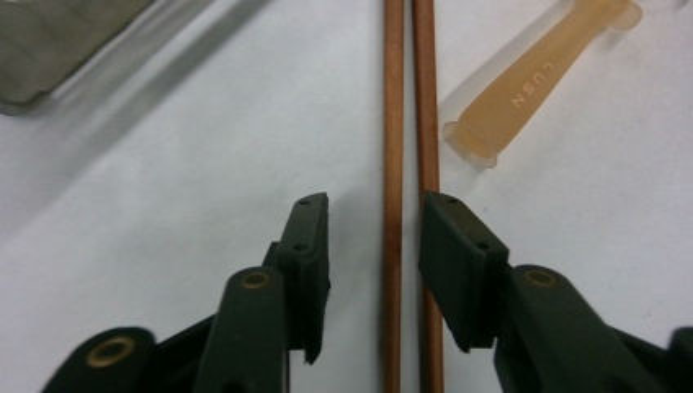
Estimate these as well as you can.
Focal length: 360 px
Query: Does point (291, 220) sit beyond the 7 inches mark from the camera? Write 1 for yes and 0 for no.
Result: 0
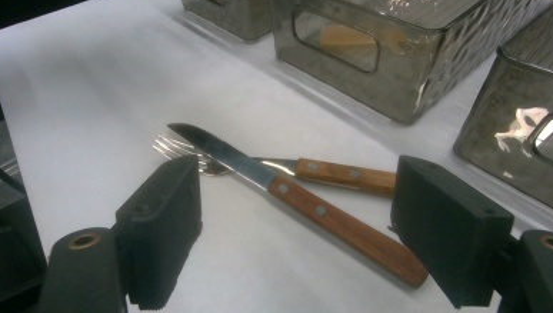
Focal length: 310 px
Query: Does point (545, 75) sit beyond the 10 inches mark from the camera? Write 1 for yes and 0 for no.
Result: 0
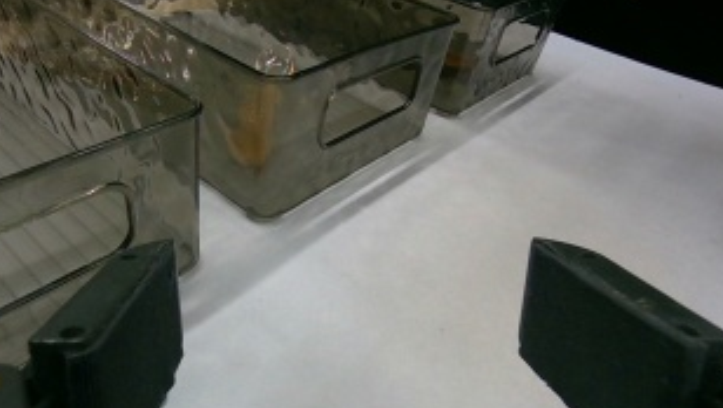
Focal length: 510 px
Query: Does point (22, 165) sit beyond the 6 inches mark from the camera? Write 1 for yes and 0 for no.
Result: 1
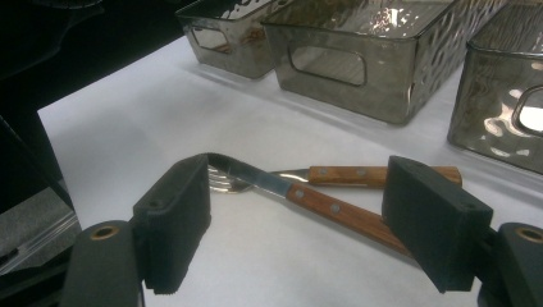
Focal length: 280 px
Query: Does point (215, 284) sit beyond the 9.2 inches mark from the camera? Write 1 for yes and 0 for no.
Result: 0
